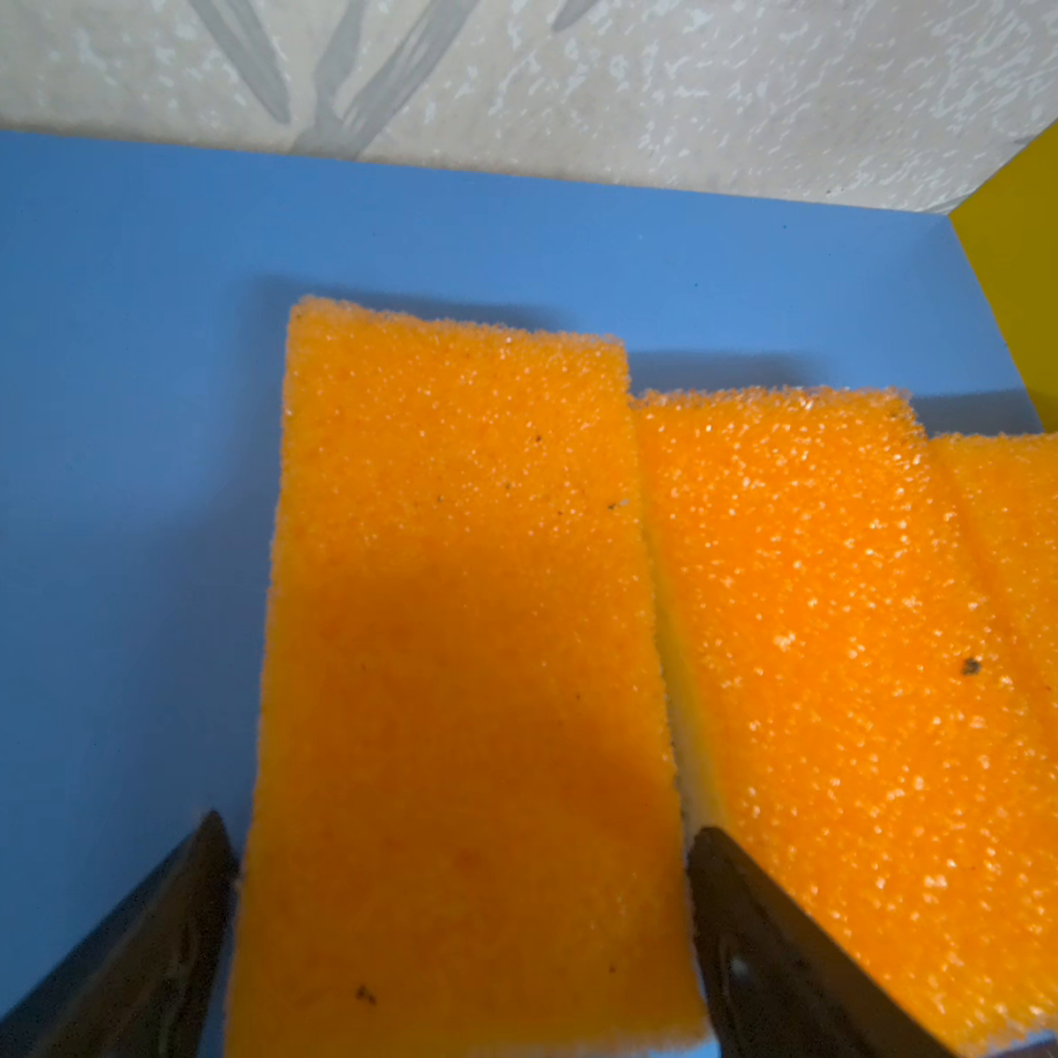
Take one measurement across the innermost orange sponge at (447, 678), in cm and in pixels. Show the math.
True size ≈ 6.6 cm
Opposite edges: (263, 678), (660, 678)
Size in pixels = 660 − 263 = 397 px
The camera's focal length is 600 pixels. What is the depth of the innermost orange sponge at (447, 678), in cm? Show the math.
Distance = focal length × true size / size in pixels = 600 × 6.6 / 397 = 10.0 cm
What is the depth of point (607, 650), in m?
0.103
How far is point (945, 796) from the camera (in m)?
0.108
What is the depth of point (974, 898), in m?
0.103
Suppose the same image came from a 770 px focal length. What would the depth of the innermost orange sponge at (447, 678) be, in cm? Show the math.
Distance = focal length × true size / size in pixels = 770 × 6.6 / 397 = 12.8 cm
